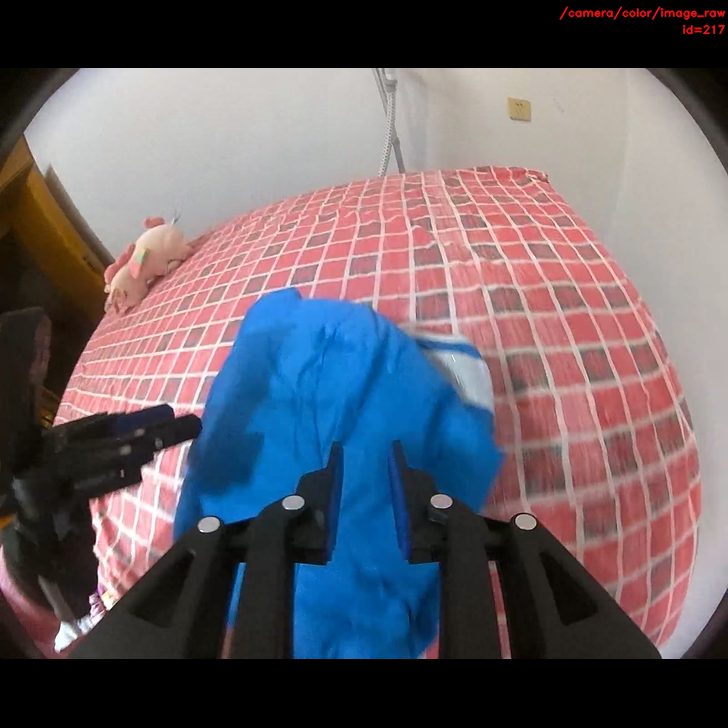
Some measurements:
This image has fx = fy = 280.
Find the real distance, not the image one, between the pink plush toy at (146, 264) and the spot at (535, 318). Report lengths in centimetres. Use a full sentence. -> Measured in 3D, the distance from the pink plush toy at (146, 264) to the spot at (535, 318) is 87.9 centimeters.
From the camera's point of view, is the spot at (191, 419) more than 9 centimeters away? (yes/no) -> Yes.
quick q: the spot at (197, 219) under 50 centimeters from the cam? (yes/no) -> No.
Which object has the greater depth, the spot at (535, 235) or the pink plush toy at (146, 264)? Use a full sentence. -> Of the spot at (535, 235) and the pink plush toy at (146, 264), the more distant from the viewpoint is the pink plush toy at (146, 264).
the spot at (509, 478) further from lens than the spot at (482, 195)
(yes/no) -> No.
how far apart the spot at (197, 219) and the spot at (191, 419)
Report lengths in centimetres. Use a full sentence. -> As the crow flies, the spot at (197, 219) to the spot at (191, 419) is 132.9 centimeters.
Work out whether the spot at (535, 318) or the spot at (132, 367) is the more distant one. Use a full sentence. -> Depth comparison of the spot at (535, 318) and the spot at (132, 367): the farther is the spot at (132, 367).
